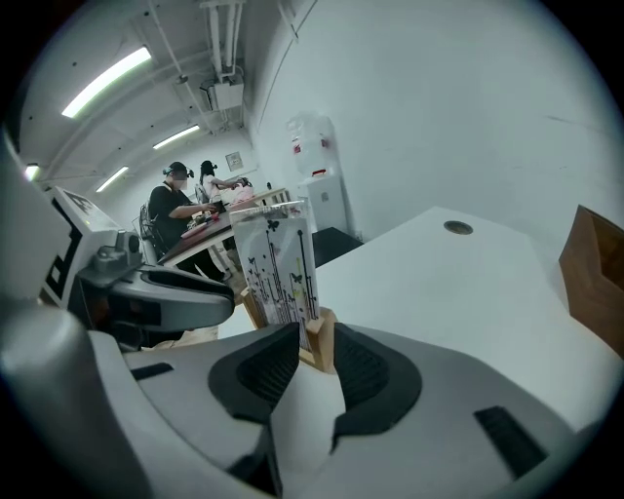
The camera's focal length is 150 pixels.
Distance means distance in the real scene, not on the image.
The distance of the spot at pixel 317,115 from the spot at pixel 398,168 is about 706 millimeters.
In the depth comparison of the spot at pixel 200,332 and the spot at pixel 317,115, the closer one is the spot at pixel 317,115.
The distance separating the spot at pixel 200,332 and the spot at pixel 276,118 is roughly 2792 millimeters.
The picture puts the spot at pixel 197,140 at a depth of 3062 millimeters.
The camera sees the spot at pixel 398,168 at a depth of 603 millimeters.
Checking the spot at pixel 414,223 against the spot at pixel 337,294, the one with less depth is the spot at pixel 337,294.
